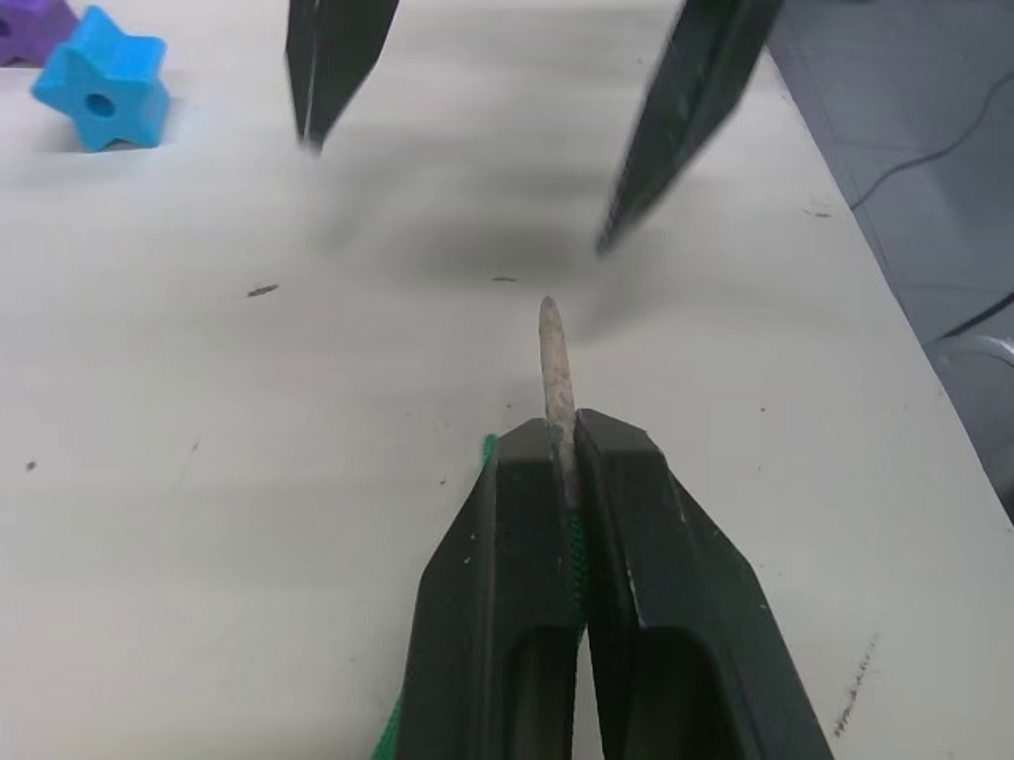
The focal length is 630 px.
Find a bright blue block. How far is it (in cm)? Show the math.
Pixel: (100, 79)
Endpoints: (83, 141), (135, 37)
Apparent size = sqrt((135 - 83)^2 + (141 - 37)^2) = 116 px
Real size ≈ 3.5 cm
Depth = focal length * real size / apparent size = 630 * 3.5 / 116 = 19.0 cm
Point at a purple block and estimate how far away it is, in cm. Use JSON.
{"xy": [34, 24], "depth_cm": 21.4}
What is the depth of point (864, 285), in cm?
17.2
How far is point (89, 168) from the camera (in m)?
0.189
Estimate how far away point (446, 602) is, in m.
0.064
